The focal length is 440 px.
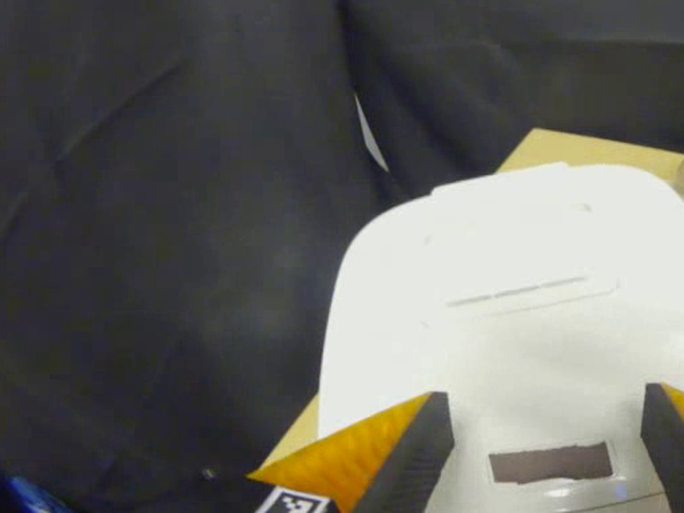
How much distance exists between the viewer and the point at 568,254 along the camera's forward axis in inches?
9.28

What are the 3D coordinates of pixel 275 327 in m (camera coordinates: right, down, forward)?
(-0.151, 0.168, 0.902)

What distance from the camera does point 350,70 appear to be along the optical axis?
0.784 metres

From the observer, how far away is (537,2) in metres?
0.457

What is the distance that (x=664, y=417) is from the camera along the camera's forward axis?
0.103 metres

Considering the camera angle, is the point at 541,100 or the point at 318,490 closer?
the point at 318,490

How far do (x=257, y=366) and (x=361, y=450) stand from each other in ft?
2.713

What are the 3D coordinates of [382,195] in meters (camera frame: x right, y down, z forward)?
(0.092, -0.157, 0.974)

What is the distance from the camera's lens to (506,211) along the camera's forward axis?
0.289 m

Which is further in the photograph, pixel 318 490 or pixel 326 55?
pixel 326 55

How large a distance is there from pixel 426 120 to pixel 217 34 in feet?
1.457

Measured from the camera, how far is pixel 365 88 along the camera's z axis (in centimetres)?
79.6

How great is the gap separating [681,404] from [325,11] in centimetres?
83.5

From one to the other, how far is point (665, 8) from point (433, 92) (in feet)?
1.424

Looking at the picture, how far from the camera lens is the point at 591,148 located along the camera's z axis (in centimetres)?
53.4

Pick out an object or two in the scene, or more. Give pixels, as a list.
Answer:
- rice cooker (543, 319)
- dark panel (551, 464)

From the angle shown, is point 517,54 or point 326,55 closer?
point 517,54

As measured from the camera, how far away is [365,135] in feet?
2.943
